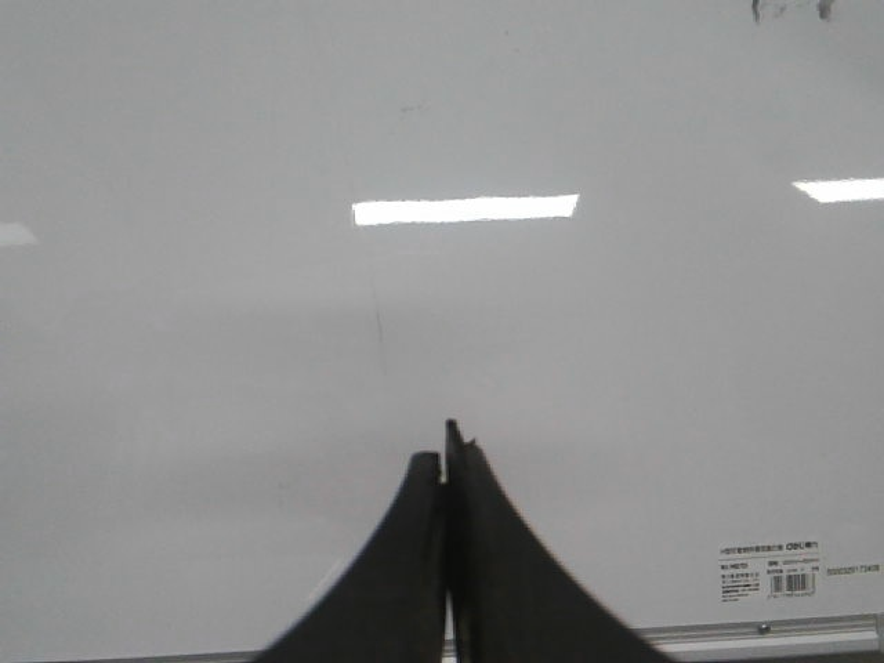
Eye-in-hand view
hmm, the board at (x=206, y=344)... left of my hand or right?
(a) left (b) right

a

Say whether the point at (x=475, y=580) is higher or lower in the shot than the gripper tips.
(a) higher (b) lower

b

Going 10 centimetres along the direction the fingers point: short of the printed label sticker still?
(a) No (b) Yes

b

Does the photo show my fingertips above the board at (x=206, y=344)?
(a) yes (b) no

b

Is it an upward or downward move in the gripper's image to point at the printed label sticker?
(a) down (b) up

a

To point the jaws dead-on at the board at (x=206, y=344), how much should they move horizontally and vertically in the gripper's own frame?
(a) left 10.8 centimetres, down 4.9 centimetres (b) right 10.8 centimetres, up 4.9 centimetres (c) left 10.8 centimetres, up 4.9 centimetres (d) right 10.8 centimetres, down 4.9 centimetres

a

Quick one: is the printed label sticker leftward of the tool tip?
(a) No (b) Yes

a

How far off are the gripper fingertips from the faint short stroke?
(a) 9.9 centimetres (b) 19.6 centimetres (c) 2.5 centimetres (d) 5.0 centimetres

b

